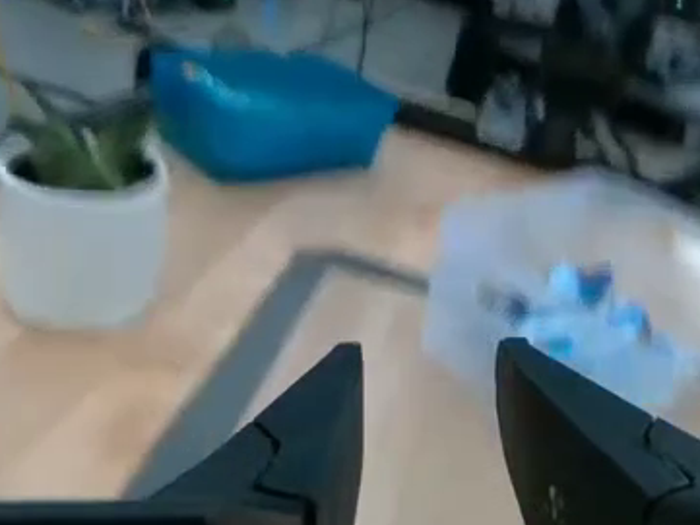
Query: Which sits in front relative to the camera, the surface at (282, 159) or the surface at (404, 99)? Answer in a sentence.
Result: Of the surface at (282, 159) and the surface at (404, 99), the lower depth value goes to the surface at (282, 159).
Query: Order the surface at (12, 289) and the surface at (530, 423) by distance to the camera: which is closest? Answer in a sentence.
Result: Looking at the surface at (12, 289) and the surface at (530, 423), the camera sits closer to the surface at (530, 423).
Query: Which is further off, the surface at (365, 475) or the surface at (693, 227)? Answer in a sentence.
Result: From the camera's viewpoint, the farther of the surface at (365, 475) and the surface at (693, 227) is the surface at (693, 227).
